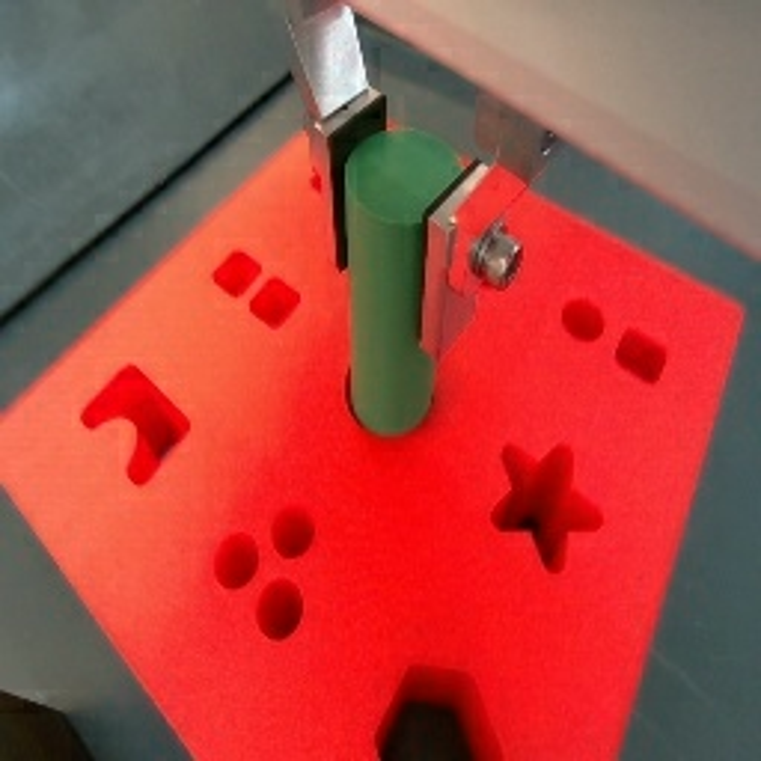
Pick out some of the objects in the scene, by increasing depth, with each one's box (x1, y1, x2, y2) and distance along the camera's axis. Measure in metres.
1. red board with holes: [0, 140, 743, 761]; 0.152 m
2. black object: [0, 0, 288, 318]; 0.299 m

